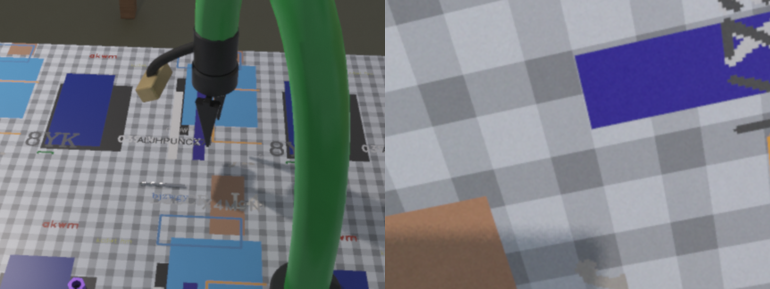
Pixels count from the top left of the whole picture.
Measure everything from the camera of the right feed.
### Which sits further from the lens, the spot at pixel [499, 49] or the spot at pixel [660, 220]?
the spot at pixel [660, 220]

### Is the camera more than 10 inches away from the spot at pixel [763, 39]? True or false?
false

### Find the real distance, not the image one, between the spot at pixel [484, 73] and the spot at pixel [763, 39]. Use inches.
2.4 inches

